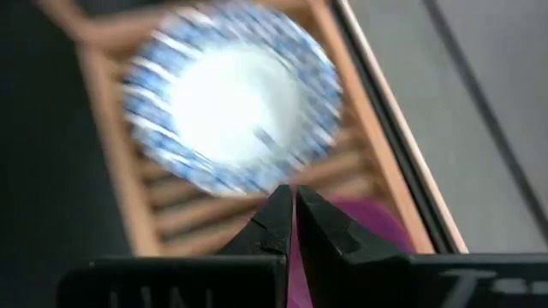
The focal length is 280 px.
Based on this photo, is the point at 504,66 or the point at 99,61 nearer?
the point at 99,61

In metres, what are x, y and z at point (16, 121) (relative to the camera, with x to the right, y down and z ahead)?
(-0.244, -0.032, 0.265)

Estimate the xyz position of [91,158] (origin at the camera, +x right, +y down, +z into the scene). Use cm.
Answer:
(-17.2, 0.3, 26.5)

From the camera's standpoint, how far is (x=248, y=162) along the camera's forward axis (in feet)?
0.782

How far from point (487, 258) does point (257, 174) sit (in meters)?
0.198

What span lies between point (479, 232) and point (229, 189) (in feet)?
4.594

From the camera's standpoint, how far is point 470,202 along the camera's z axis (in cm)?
123.6

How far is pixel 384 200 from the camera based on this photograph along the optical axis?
0.282 meters

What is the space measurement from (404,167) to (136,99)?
0.854 ft

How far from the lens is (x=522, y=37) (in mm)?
1495

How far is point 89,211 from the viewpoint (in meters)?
0.254

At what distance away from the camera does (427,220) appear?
27.7cm

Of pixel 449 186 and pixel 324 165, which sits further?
pixel 449 186

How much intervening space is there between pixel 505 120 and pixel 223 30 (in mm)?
1623

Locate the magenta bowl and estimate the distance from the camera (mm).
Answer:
(382, 227), 228 mm

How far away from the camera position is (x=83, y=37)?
257mm

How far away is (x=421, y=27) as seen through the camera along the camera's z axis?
1436 mm

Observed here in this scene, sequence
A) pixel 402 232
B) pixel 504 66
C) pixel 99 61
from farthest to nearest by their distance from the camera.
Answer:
pixel 504 66, pixel 99 61, pixel 402 232
